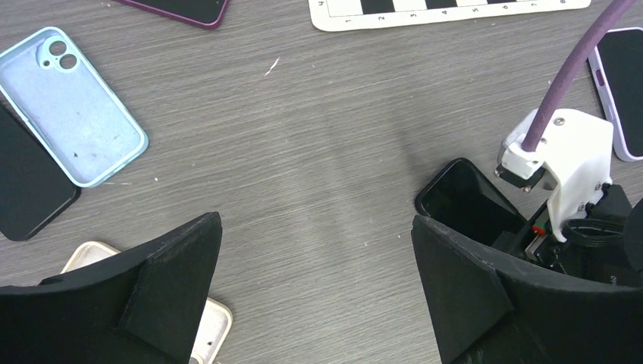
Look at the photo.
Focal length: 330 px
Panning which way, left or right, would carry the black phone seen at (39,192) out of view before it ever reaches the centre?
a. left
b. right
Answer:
b
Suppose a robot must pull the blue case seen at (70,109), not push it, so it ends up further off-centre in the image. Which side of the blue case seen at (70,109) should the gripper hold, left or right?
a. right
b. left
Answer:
b
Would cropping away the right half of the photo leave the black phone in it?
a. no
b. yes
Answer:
b
